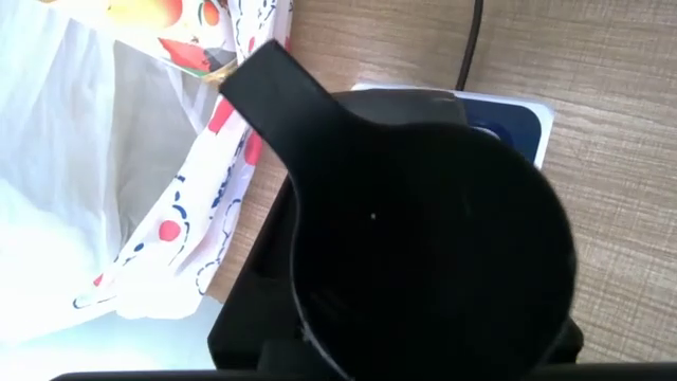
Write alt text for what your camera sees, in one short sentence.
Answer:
A round black object with a handle-like extension seen from above, next to white plastic with colorful prints.
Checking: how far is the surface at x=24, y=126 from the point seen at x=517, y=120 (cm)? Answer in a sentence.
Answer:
The distance is about 33.2 cm.
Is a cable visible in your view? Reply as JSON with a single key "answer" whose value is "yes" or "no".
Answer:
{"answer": "yes"}
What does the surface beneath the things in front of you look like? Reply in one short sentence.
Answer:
It is a brownish surface with a wood-like grain.
